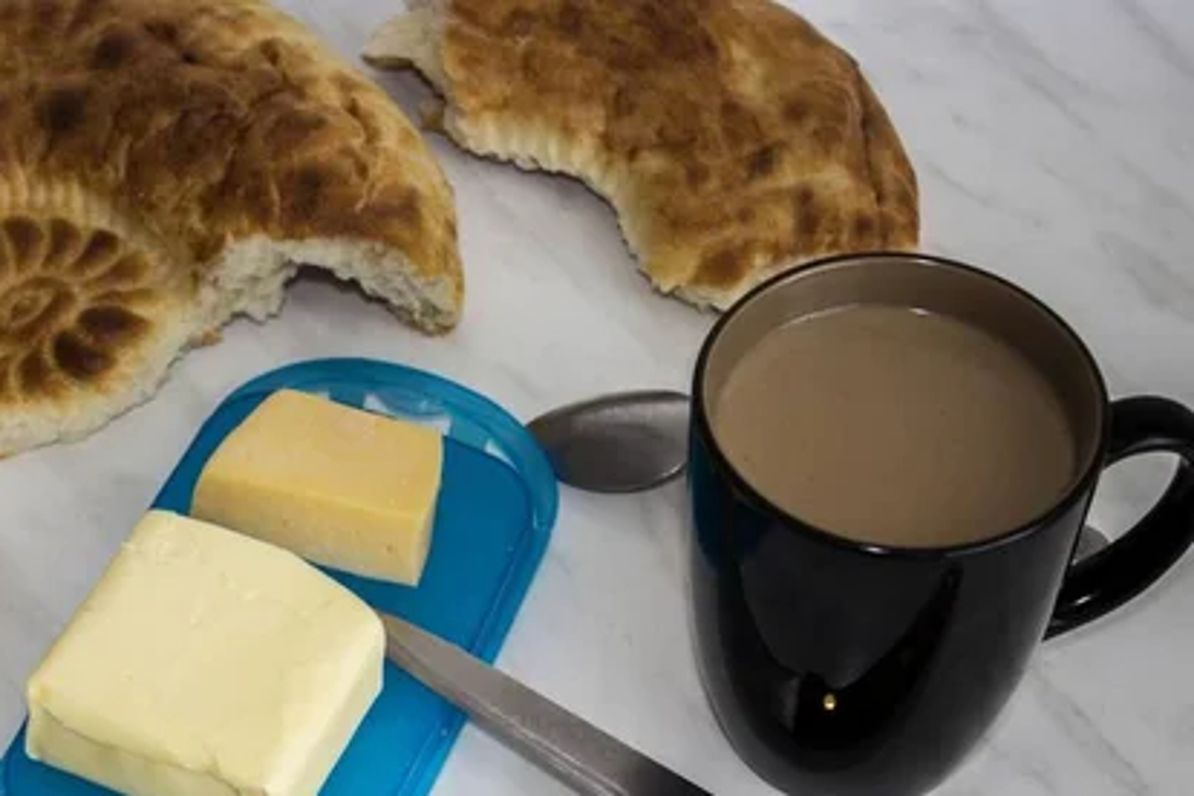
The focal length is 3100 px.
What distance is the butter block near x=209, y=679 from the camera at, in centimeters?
about 69.7 cm
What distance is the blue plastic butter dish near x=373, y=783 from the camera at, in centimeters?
about 72.2 cm
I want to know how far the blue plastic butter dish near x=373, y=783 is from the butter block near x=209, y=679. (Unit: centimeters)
about 5.1 cm
